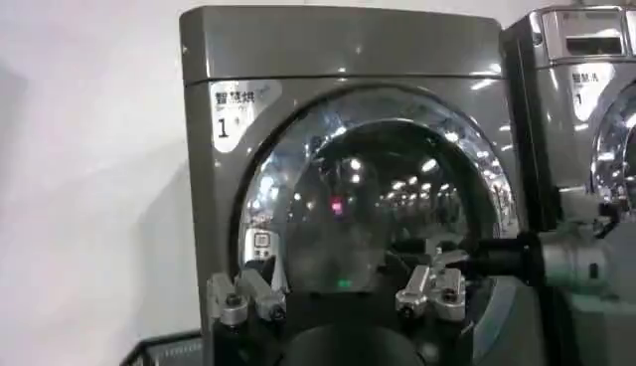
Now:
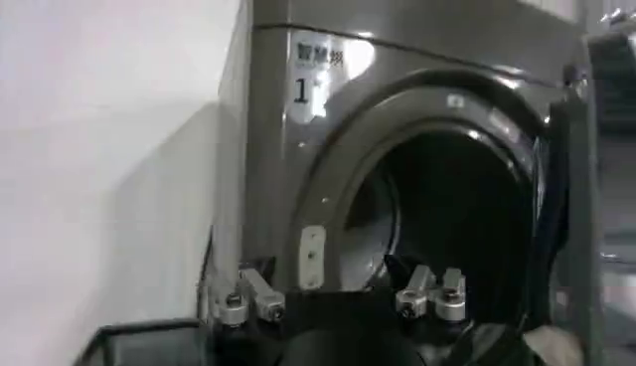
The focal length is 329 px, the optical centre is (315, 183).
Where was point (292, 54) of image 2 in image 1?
[213, 101]
